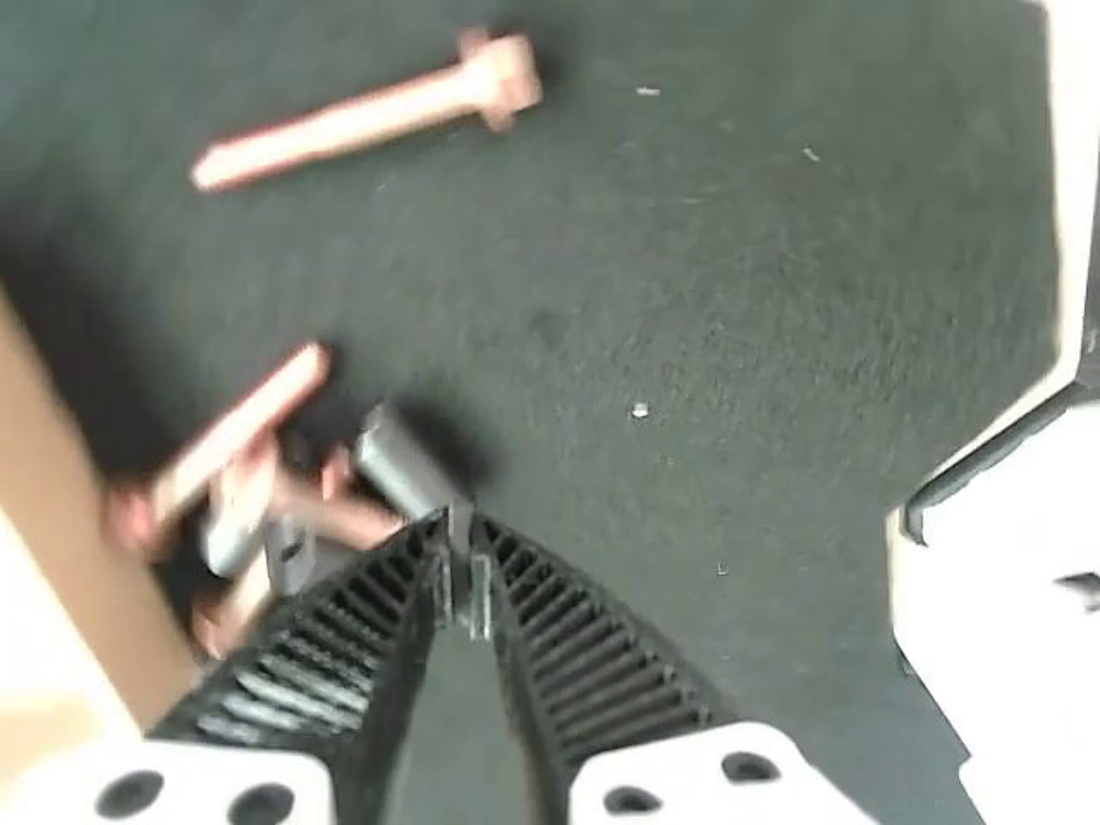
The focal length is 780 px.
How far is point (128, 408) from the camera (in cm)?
21.1
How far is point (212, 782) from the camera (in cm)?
7.4
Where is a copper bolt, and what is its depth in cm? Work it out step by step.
Position in the image: (143, 511)
Edges: (116, 542), (292, 354)
Span in the image = √((292 - 116)² + (542 - 354)²) = 258 px
Actual span ≈ 7.1 cm
Depth = focal length · actual span / span in the image = 780 · 7.1 / 258 = 21.5 cm
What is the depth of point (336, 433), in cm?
22.0
